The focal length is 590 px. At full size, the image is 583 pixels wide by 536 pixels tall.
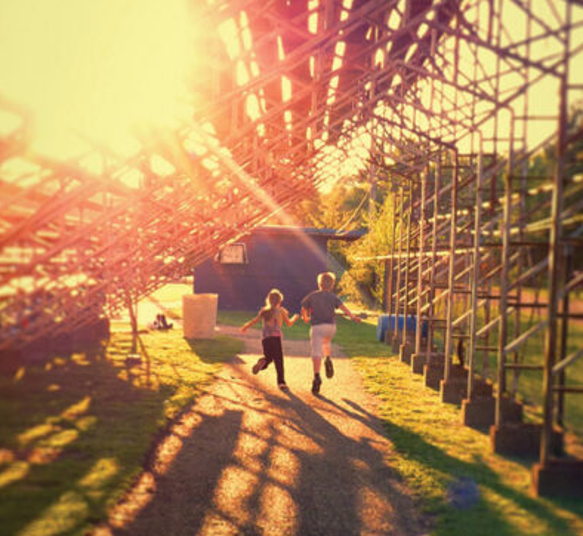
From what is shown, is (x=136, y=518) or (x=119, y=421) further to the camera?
(x=119, y=421)

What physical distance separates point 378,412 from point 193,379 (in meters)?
3.94

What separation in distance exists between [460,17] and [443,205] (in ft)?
31.4

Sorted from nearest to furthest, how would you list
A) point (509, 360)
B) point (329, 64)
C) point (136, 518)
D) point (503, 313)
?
point (136, 518) → point (503, 313) → point (329, 64) → point (509, 360)

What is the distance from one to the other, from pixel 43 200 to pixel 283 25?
11.9ft

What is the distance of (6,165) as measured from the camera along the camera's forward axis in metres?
5.93

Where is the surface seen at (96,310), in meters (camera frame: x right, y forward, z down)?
(-4.72, 14.24, 1.03)

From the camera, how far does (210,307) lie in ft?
58.3

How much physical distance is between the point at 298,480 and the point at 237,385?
16.2ft

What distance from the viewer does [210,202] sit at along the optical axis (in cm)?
1369

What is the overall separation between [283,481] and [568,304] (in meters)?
3.63

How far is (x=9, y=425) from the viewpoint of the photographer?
7.82 meters

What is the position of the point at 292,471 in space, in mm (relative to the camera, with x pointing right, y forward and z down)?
(6, 6466, 2255)

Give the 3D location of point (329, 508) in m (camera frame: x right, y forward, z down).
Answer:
(0.35, 5.51, 2.27)

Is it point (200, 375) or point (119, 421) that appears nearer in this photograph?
point (119, 421)

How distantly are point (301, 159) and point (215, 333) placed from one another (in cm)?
623

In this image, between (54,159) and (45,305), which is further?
(45,305)

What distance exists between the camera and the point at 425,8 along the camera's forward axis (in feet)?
28.4

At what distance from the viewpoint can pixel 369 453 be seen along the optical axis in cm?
712

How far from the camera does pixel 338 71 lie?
899 centimetres

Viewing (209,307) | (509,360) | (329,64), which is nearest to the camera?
(329,64)

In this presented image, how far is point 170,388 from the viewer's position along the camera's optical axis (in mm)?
10484

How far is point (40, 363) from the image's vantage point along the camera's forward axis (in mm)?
12102
